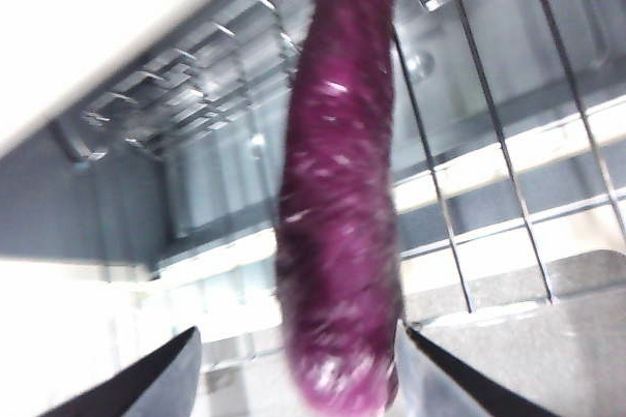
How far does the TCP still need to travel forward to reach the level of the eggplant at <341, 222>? about 1.5 cm
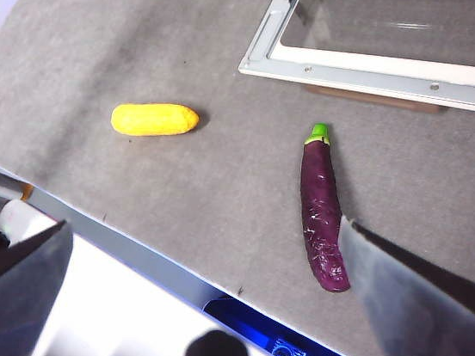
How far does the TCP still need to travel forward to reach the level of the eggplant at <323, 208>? about 20.6 cm
